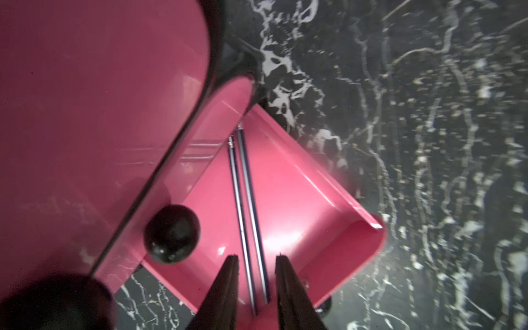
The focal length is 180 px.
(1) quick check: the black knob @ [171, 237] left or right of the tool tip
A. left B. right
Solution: A
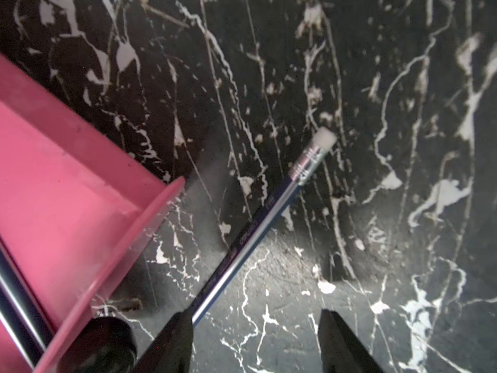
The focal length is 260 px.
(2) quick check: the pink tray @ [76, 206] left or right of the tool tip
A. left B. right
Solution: A
